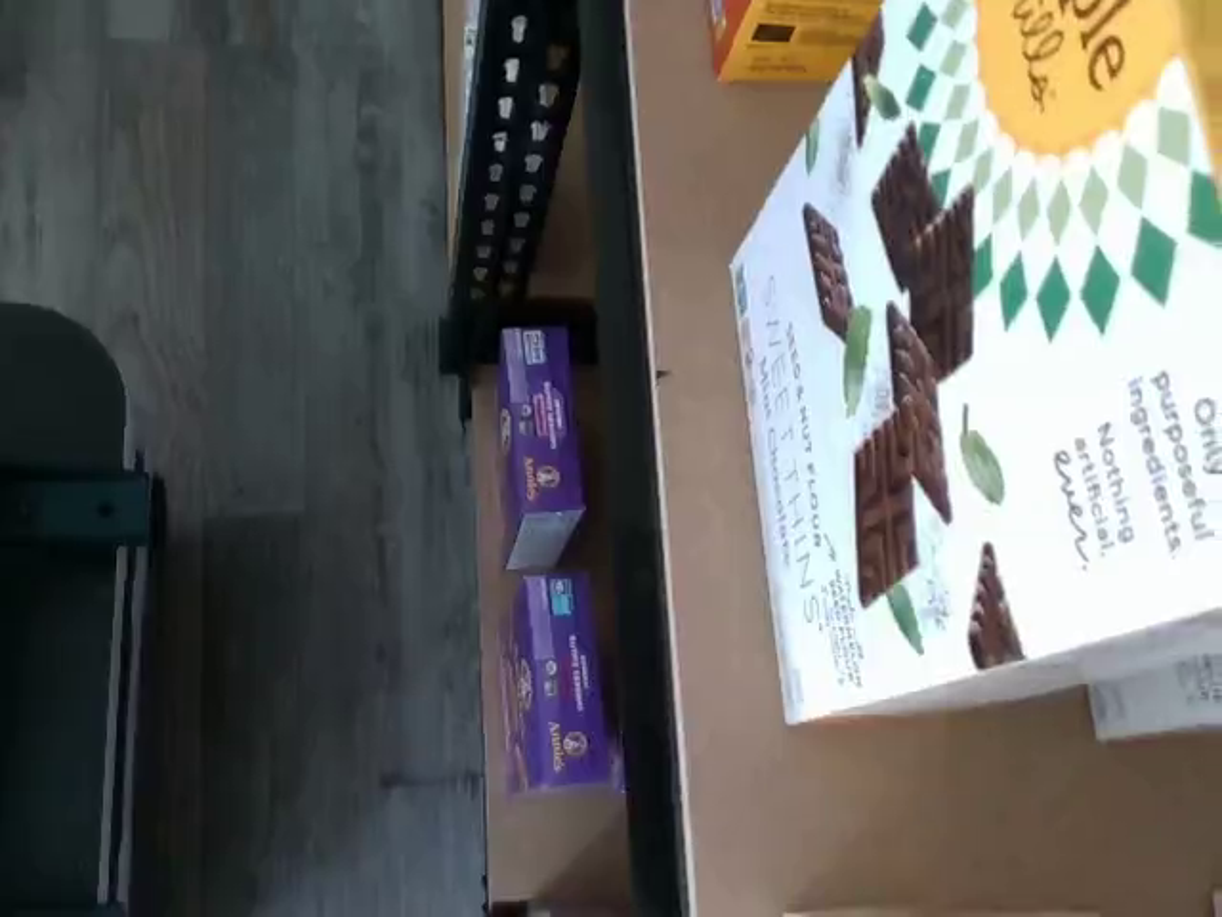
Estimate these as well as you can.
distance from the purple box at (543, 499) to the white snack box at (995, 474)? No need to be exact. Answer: around 598 millimeters
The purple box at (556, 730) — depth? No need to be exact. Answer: around 741 millimeters
